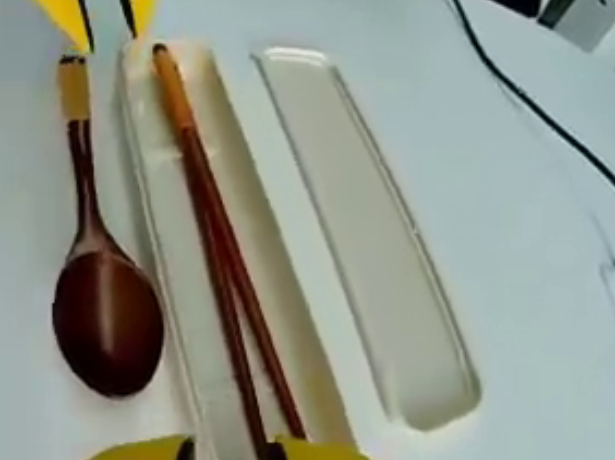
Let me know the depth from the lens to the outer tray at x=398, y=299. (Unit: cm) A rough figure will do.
I'd say 22 cm.
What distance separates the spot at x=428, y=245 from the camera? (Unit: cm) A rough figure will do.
24 cm from the camera.
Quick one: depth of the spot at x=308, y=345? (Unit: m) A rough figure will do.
It's about 0.18 m away.
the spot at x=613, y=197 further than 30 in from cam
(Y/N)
N.
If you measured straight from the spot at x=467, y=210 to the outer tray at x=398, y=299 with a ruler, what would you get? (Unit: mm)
I'd say 95 mm.
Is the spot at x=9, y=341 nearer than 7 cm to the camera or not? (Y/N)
N.
